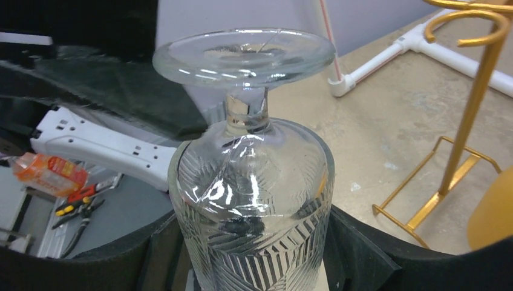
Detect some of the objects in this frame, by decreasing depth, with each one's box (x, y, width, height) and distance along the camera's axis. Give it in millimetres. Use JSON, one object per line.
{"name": "red tool", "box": [55, 173, 68, 43], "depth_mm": 720}
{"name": "black pliers", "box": [52, 198, 53, 60], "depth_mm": 690}
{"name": "white PVC pipe frame", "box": [313, 0, 200, 97], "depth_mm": 540}

